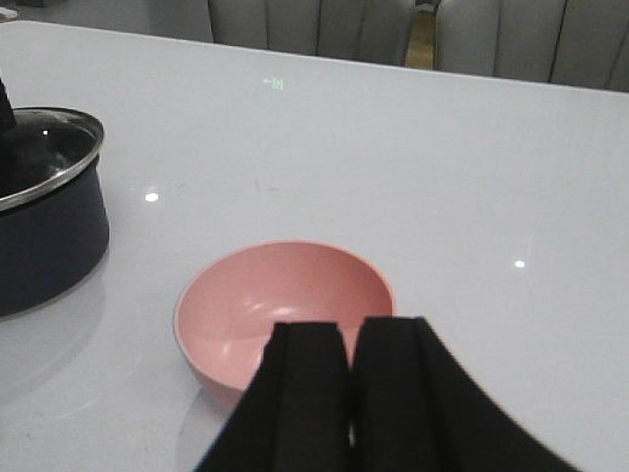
Would the point at <559, 271> be more than 110 centimetres from the camera in this shot? Answer yes or no.
Answer:
no
Roughly how much farther back than the point at <440, 343> is the point at <496, 295> in centimeters? No need to be exact. Don't use digits.
Answer:
thirty-five centimetres
Report the depth value at the point at <187, 185>. Use centimeters. No need to be exact. Don't use digits.
Answer:
fifty-nine centimetres
Give the depth of the point at <329, 177> relative to the camera. Use centimeters. No need to be exact. Don't use digits.
Answer:
sixty-one centimetres
How far does the point at <404, 46> lie from the point of view of this shot in centimeters? No need to be exact. Don't use digits.
Answer:
one hundred seventeen centimetres
distance camera the point at <511, 73>
Use centimeters. No need to be exact. Don't use digits.
Answer:
one hundred seventeen centimetres
what's the real distance the point at <559, 271> to the point at <496, 295>
Use centimeters. No need to be exact. Don't use digits.
Answer:
seven centimetres
What's the length of the vector from the point at <404, 46> to the point at <511, 73> in centimeters? No need to be exact. Don't use digits.
Answer:
twenty-two centimetres
